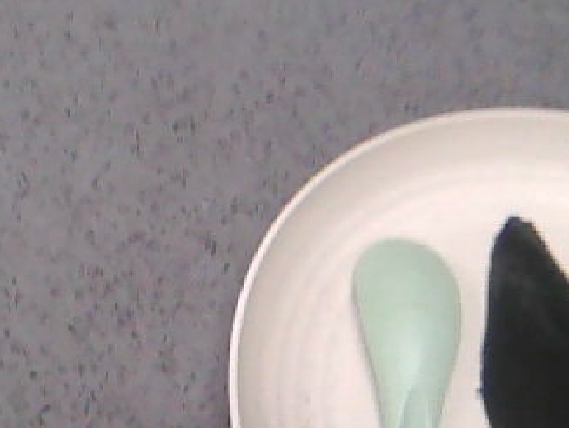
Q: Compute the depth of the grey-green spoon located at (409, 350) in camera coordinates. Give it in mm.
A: 291 mm.
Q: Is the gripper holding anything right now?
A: Nothing that I can see
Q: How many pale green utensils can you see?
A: I can see one pale green utensil.
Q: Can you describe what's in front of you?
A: I see part of a round, off-white plate on a speckled grey surface. A pale green spoon-like utensil is on the plate, and a dark, pointed shape comes in from the right edge. The rest of the surface in view is empty.
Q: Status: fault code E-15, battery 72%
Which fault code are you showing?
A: Fault code E-15
